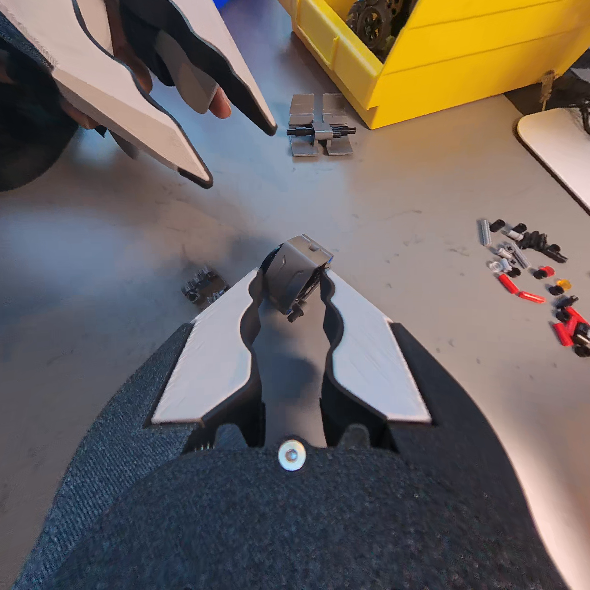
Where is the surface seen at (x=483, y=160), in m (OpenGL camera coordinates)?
(0.180, 0.129, -0.236)

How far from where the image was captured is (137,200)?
0.196m

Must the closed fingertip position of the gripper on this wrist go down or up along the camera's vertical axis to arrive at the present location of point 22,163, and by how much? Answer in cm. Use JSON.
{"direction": "up", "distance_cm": 8.6}

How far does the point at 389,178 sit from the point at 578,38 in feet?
0.805

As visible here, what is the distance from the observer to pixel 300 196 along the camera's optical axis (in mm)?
208

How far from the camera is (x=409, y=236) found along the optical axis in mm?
199

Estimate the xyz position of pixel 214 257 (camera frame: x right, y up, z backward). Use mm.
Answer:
(-59, 27, -182)

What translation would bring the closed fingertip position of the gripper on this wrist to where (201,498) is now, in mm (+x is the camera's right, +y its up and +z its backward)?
(-17, -52, 107)

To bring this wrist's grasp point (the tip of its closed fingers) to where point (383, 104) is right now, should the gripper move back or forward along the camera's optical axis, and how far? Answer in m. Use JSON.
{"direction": "forward", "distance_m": 0.064}

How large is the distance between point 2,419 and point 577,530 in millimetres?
321

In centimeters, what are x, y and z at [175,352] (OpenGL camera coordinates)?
(-3.9, -1.9, -8.0)

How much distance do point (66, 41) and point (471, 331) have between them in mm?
257

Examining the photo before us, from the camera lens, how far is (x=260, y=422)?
5.67 inches

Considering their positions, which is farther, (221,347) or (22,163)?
(22,163)

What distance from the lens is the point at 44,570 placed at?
4.1cm

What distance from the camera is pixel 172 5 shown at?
114mm

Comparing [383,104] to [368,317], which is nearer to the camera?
[368,317]

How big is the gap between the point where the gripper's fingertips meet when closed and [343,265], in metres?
0.050

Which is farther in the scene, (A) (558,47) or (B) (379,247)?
(A) (558,47)

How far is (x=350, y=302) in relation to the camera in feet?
0.346

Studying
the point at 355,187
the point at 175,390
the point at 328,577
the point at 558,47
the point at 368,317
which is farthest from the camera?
the point at 558,47

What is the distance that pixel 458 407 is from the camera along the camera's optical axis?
0.065m

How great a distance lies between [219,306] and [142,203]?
15.0cm

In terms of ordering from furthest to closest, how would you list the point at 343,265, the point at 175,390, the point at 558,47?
the point at 558,47, the point at 343,265, the point at 175,390

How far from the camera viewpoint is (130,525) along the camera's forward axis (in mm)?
42

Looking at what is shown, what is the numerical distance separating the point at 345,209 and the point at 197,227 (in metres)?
0.120

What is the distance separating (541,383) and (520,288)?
0.068 m
